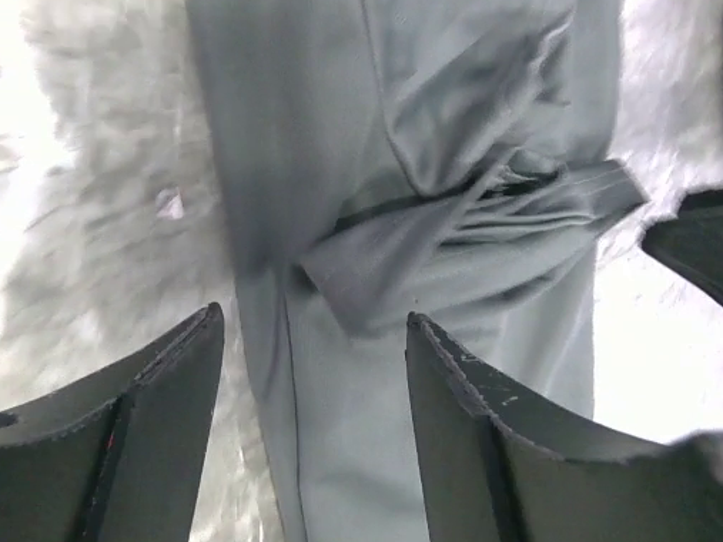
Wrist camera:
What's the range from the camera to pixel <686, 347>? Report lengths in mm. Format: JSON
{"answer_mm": 424}

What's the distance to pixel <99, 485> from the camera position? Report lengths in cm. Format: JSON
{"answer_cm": 7.4}

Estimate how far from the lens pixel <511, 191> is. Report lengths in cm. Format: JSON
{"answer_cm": 24.4}

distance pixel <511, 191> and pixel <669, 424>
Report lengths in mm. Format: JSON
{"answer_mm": 299}

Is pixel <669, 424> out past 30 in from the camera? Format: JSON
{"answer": false}

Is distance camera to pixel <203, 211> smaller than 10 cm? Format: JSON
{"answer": false}

